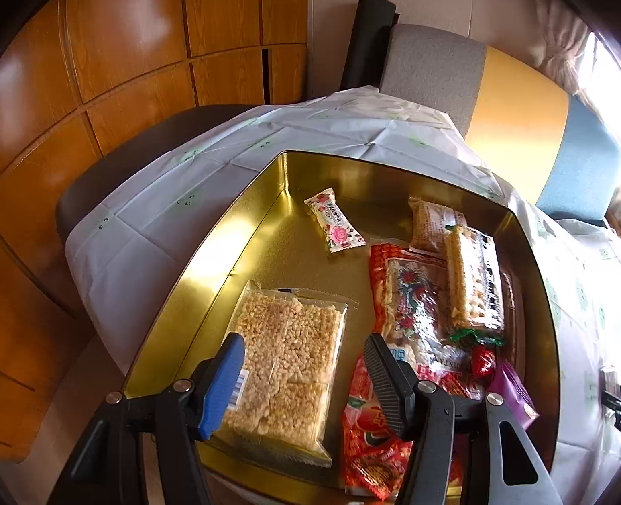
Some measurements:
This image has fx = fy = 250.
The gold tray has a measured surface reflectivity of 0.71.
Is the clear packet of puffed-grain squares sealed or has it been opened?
It looks sealed.
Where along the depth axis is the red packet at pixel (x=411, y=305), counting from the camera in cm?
16.4
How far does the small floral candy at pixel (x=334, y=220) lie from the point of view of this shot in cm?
23.3
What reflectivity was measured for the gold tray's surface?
The gold tray's measured surface reflectivity is 0.71.
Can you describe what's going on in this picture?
Two black grippers, one with a blue pad, reach over a gold tray of wrapped snacks and sweets on a table with a white cloth, with chairs around it.
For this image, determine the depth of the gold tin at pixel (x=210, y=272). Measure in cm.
17.9
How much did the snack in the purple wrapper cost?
I can't tell its price from the photo.
